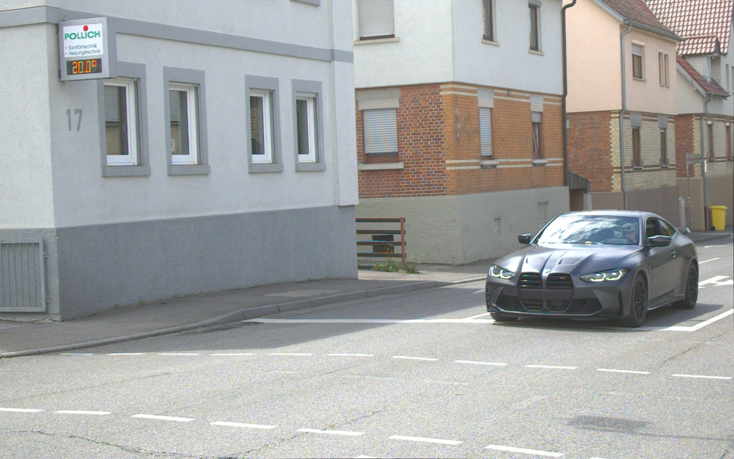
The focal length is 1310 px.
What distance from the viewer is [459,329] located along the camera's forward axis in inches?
625

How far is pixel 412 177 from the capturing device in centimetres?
3170

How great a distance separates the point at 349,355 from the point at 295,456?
5.53m

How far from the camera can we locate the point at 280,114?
2333 cm

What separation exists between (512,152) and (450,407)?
960 inches

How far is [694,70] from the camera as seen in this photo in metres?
56.3

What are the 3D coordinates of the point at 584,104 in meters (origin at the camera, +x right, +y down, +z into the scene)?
(7.58, -4.12, 45.14)

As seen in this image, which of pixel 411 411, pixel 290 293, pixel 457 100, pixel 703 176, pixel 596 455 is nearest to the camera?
pixel 596 455

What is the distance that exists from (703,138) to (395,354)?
151 feet

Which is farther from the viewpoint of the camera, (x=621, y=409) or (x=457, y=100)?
(x=457, y=100)

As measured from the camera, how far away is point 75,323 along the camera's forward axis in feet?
58.4

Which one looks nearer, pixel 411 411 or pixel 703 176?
pixel 411 411

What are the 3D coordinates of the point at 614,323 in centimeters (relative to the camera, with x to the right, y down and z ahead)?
(299, 117, 1564)

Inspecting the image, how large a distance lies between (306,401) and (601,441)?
2.64 metres

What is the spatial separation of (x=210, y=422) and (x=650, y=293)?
8008 mm

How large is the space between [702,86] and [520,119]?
971 inches

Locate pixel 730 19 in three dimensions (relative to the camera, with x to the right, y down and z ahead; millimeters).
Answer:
(17088, -9515, 61112)

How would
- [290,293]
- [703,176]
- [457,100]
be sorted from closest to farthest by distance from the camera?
[290,293] → [457,100] → [703,176]

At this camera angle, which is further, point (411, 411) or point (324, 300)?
point (324, 300)

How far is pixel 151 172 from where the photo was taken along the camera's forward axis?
63.7 ft

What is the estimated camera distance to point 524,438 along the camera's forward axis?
843 cm

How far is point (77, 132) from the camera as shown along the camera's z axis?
18111mm

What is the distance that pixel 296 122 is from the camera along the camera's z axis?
2363 cm
